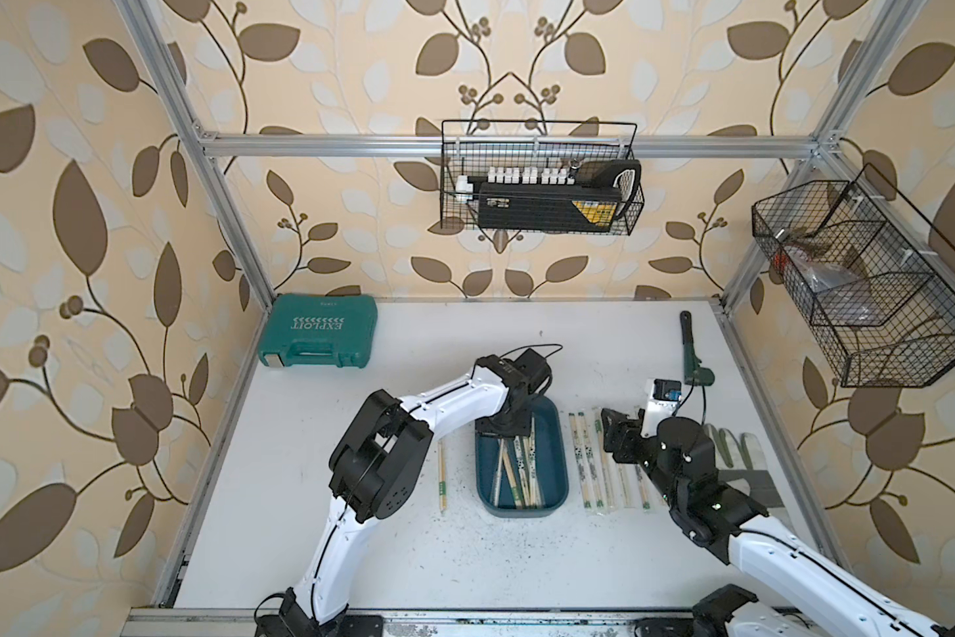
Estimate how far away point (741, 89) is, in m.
0.865
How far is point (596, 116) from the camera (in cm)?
90.6
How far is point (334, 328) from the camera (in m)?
1.111
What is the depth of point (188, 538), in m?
0.917
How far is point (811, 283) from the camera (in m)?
0.739
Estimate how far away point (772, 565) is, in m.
0.528
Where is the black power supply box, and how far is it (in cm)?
(503, 207), 85.1 cm
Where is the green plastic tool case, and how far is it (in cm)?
(337, 330), 111.0 cm
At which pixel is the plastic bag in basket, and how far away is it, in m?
(820, 273), 0.746 m
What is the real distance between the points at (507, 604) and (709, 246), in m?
0.879
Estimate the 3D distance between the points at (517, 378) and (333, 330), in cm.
55.4
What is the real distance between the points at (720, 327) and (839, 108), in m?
0.497
